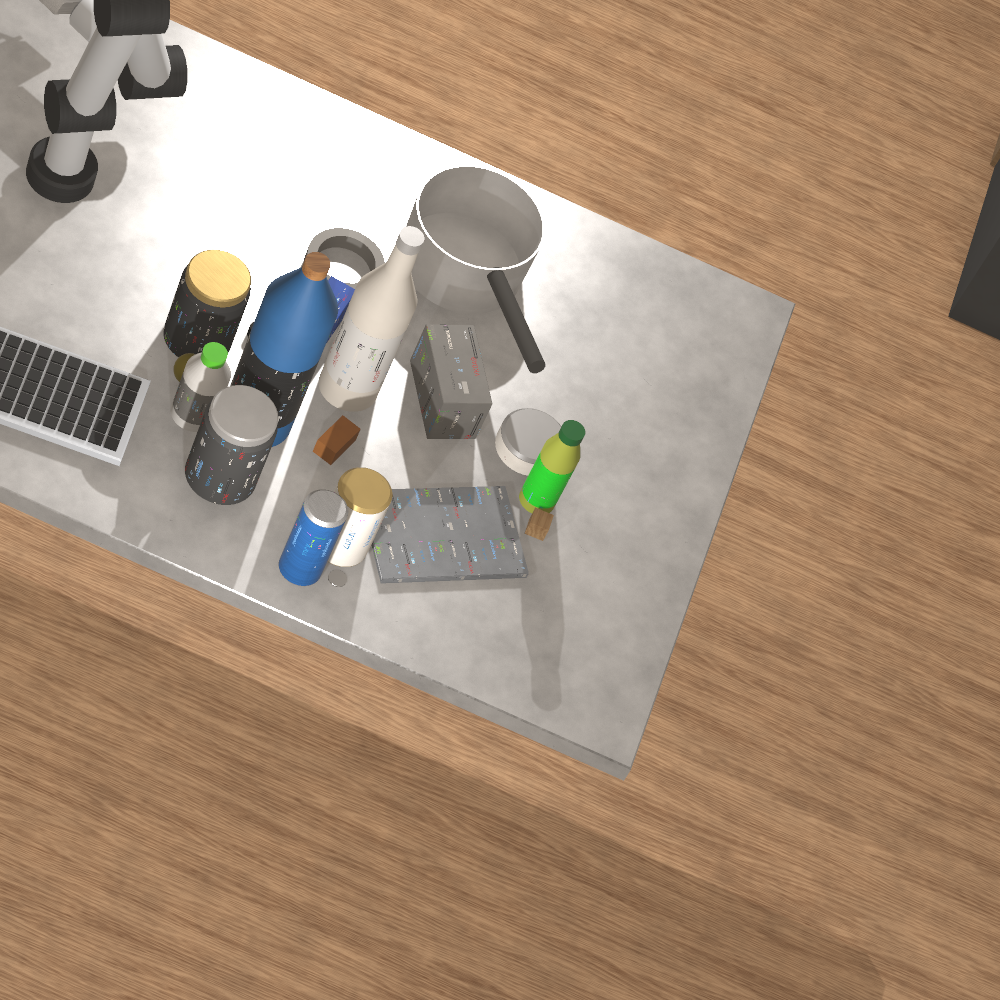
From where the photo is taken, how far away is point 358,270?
4.20 m

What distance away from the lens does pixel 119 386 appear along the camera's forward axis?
3969 mm

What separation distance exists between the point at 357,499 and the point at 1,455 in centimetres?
42.6

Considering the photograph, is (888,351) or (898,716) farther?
(888,351)

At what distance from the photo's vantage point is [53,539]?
4610mm

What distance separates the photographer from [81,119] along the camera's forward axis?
13.147 ft

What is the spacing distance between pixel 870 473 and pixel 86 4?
157.2 cm

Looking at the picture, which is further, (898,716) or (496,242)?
(898,716)

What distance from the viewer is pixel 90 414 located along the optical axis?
12.894 ft

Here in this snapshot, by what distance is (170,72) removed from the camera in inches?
162.60

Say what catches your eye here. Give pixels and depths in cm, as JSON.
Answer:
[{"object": "pot", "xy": [478, 246], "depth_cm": 427.5}, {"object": "can", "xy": [313, 537], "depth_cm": 381.2}]

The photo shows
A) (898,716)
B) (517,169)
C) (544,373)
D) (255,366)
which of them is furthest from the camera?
(517,169)

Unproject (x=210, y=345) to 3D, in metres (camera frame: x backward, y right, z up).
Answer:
(-3.901, -0.343, 0.183)

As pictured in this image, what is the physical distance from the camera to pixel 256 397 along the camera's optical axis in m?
3.86

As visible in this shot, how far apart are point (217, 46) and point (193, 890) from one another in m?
1.11

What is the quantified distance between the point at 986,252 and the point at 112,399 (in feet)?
5.96

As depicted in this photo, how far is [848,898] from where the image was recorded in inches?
183.23

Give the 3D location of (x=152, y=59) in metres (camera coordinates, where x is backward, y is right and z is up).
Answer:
(-3.987, -0.420, 0.533)
